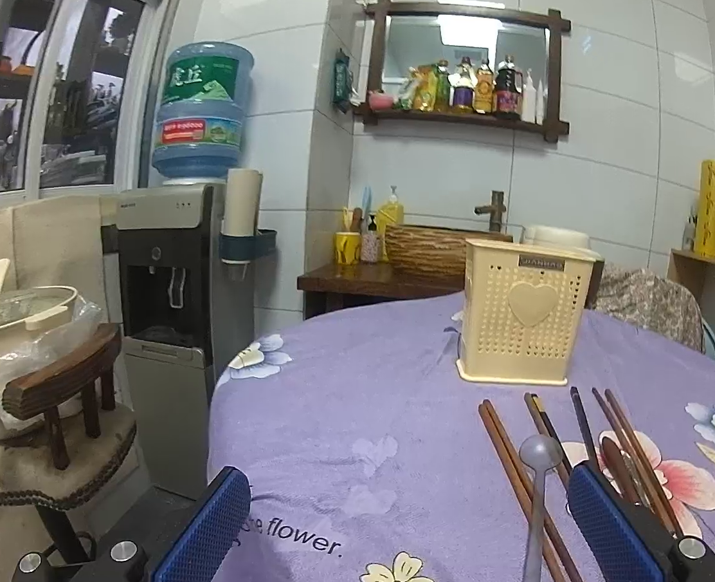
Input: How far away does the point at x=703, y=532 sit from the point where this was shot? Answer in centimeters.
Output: 15.5
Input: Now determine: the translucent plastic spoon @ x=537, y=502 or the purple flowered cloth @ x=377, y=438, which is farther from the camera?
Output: purple flowered cloth
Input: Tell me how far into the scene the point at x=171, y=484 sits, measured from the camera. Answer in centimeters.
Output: 107.9
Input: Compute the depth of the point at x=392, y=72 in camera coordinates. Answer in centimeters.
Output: 136.3
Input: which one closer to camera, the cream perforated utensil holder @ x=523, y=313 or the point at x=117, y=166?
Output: cream perforated utensil holder @ x=523, y=313
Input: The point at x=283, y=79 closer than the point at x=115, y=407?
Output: no
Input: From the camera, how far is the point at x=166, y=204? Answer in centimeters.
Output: 88.7
